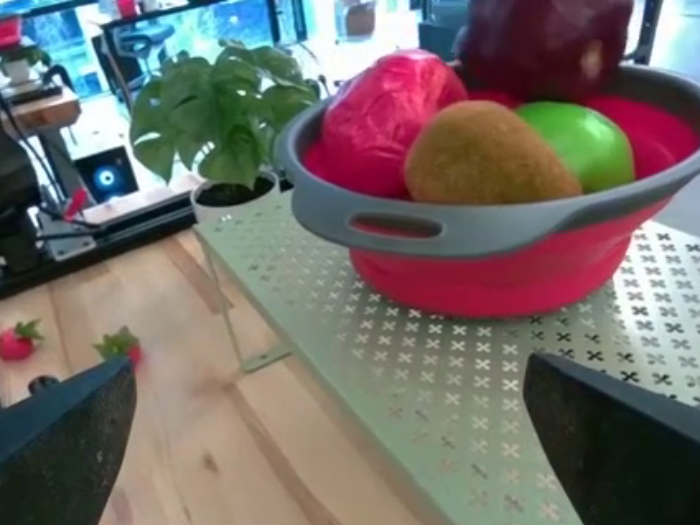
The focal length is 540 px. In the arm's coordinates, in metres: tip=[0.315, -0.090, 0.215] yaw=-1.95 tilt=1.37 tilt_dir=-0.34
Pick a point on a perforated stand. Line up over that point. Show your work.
Perforated stand: at (462, 387)
Where the gripper would land: below the image
Gap right in the image ≈ 0.042 m
Gap up in the image ≈ 0.086 m
Image right, in the arm's axes = (cos(yaw), sin(yaw)) = (cos(-1.95), sin(-1.95)) = (-0.370, -0.929)
Image up, in the arm's axes = (-sin(yaw), cos(yaw)) = (0.929, -0.370)
Move = gap right · image right + gap up · image up = 0.042 · (-0.370, -0.929) + 0.086 · (0.929, -0.370) = (0.064, -0.071) m
Goal = tip + move = (0.315, -0.090) + (0.064, -0.071) = (0.379, -0.161) m
Length of the move = √(0.064² + (-0.071)²) = 0.096 m
Lined up before the move (within 0.02 m)? 0.096 ≥ 0.02, so no
